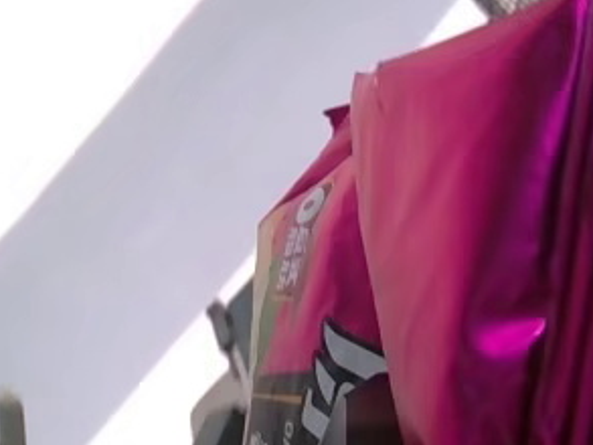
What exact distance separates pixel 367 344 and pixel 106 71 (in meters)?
0.851

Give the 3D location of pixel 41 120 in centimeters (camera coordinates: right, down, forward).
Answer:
(-28.0, -11.0, 90.3)

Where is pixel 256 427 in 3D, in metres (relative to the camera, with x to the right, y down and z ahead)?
(-0.007, 0.035, 0.134)

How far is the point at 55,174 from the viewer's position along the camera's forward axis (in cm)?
91.8

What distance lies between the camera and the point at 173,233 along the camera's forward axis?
0.959 meters

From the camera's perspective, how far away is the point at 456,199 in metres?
0.064

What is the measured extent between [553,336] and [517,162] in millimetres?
13

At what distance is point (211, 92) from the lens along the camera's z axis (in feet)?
3.067

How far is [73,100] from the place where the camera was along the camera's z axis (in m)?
0.905

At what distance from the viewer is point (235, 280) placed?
38.95 inches

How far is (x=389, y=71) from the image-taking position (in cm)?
9.2

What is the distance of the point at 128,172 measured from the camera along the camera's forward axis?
934mm

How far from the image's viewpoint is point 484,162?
0.201 feet

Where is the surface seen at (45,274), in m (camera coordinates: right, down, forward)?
(-0.293, 0.062, 0.937)

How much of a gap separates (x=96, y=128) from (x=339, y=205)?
839 millimetres
